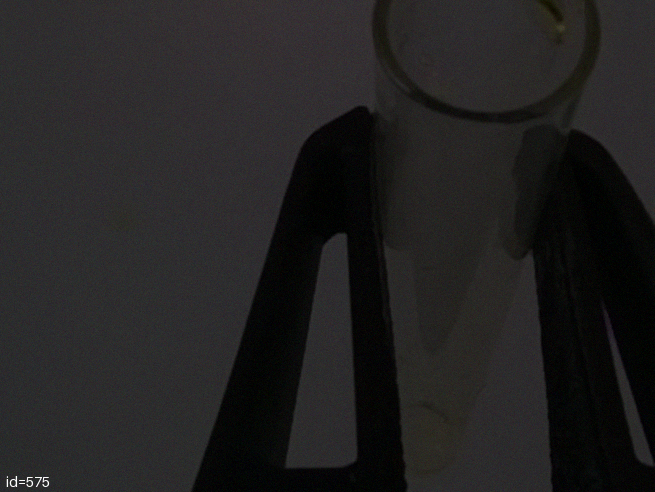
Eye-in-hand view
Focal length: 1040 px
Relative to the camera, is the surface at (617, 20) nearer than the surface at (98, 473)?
Yep
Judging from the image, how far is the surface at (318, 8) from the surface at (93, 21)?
4.0 inches
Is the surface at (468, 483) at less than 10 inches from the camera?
Nope
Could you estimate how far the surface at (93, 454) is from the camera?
17.4 inches
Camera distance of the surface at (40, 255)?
17.1 inches
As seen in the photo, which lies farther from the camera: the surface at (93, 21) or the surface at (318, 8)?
The surface at (93, 21)
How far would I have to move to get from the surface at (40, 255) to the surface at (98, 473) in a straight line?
3.7 inches
